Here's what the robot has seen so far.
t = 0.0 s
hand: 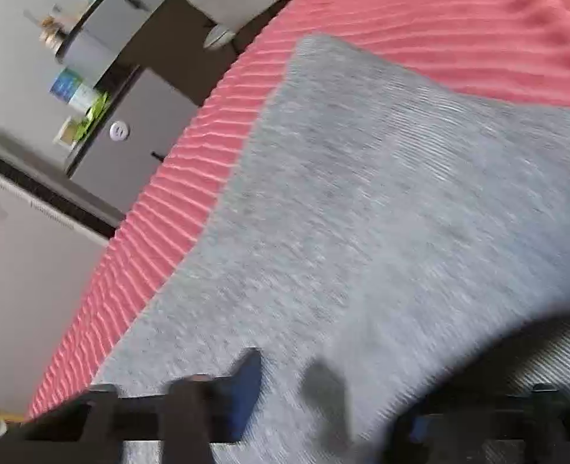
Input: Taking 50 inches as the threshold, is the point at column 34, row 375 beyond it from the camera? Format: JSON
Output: {"estimate": true}
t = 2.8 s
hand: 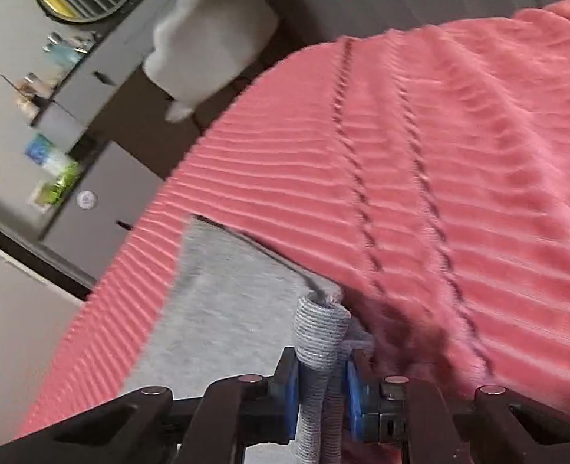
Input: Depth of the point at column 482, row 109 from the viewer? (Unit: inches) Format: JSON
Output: {"estimate_in": 10.0}
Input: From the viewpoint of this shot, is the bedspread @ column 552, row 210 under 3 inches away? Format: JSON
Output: {"estimate": false}
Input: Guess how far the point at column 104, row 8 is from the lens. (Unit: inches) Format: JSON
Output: {"estimate_in": 59.9}
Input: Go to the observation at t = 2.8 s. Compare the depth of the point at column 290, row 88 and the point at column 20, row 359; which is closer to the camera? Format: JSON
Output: {"estimate": "point at column 290, row 88"}
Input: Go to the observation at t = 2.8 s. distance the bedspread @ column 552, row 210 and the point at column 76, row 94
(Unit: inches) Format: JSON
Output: {"estimate_in": 55.9}
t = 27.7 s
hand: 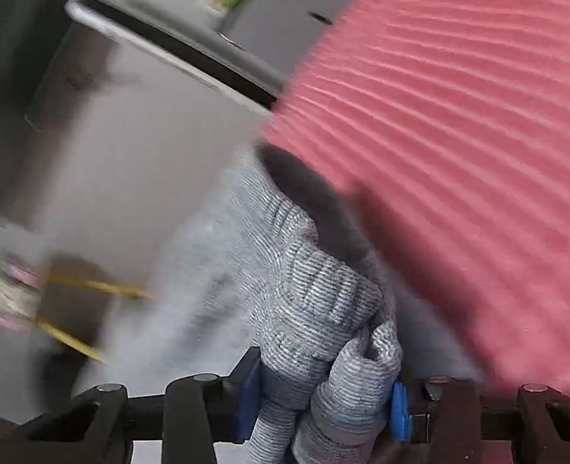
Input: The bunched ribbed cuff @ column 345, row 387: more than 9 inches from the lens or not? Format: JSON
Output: {"estimate": false}
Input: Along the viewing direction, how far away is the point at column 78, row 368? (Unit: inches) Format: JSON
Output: {"estimate_in": 71.5}
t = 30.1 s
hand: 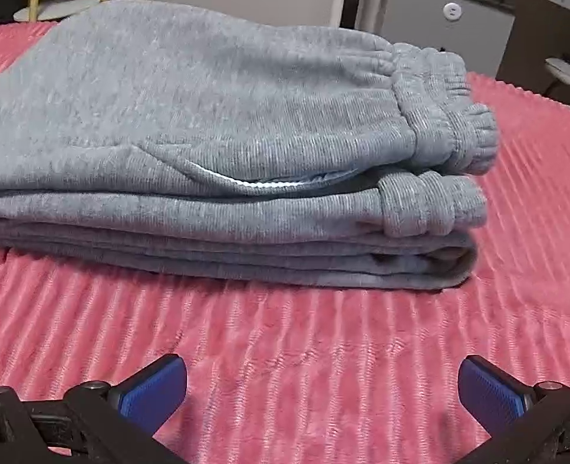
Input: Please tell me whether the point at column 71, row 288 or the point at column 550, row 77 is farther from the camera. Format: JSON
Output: {"estimate": "point at column 550, row 77"}
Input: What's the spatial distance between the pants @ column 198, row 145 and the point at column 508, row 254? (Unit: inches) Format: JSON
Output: {"estimate_in": 7.4}
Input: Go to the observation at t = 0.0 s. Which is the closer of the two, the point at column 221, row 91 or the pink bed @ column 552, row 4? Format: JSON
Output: {"estimate": "pink bed @ column 552, row 4"}
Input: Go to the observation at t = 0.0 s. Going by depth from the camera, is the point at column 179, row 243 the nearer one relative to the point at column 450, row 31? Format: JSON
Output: {"estimate": false}
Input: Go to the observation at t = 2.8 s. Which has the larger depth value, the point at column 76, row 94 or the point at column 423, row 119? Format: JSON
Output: {"estimate": "point at column 76, row 94"}
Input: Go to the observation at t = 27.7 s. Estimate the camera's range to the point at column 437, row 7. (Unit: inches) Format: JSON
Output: {"estimate_in": 11.9}
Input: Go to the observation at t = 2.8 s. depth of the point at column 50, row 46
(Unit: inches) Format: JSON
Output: {"estimate_in": 55.1}
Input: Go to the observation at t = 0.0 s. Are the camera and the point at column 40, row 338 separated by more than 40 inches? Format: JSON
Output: {"estimate": true}
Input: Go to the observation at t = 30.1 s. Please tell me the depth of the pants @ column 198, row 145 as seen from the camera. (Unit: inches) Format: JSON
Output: {"estimate_in": 7.1}
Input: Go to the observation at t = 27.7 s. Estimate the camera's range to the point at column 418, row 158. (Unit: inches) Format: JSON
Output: {"estimate_in": 9.8}
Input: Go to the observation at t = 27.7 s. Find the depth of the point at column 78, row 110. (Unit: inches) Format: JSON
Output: {"estimate_in": 63.7}
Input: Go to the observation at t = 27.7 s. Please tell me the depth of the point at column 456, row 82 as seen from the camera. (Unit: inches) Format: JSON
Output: {"estimate_in": 9.7}
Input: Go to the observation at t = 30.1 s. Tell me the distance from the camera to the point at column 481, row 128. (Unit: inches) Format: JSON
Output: {"estimate_in": 7.5}
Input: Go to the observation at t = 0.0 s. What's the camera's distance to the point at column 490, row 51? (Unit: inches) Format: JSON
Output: {"estimate_in": 7.7}
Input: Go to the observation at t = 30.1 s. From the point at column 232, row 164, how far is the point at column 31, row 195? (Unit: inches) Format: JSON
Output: {"estimate_in": 3.7}
